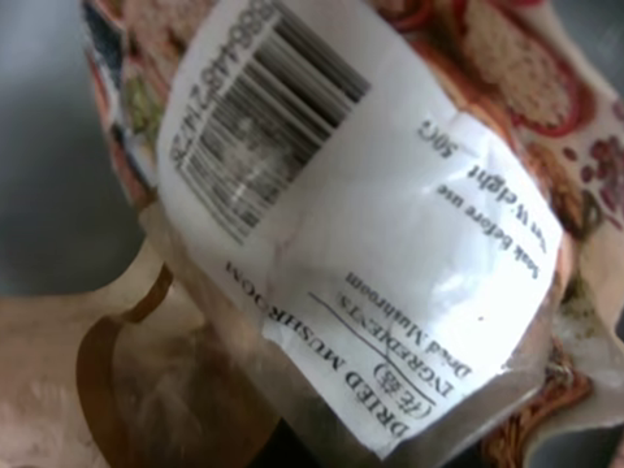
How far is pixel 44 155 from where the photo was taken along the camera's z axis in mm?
137

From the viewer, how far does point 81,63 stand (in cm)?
13.6

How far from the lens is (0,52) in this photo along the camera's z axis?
13.5 centimetres

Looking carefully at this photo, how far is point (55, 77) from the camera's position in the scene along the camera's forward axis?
13.6 centimetres

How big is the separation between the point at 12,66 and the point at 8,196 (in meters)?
0.040

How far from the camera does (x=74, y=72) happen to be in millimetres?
136

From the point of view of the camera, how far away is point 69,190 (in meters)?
0.138

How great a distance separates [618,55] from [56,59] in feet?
0.578

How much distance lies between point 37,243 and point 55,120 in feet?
0.128

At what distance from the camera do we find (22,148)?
13.7 cm

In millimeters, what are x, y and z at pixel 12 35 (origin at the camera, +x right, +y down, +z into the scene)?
(-90, -60, 135)

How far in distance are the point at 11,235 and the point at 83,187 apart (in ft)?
0.089

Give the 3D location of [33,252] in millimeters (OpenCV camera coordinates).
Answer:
(-87, 6, 139)

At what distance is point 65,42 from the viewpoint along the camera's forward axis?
13.5 cm
